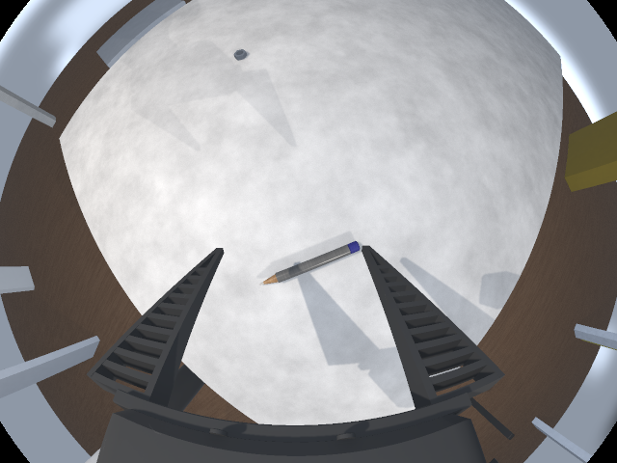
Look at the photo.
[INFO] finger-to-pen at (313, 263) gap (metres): 0.073
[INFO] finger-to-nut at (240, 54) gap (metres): 0.301
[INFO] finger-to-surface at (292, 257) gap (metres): 0.081
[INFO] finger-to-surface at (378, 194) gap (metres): 0.131
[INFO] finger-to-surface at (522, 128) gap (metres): 0.444
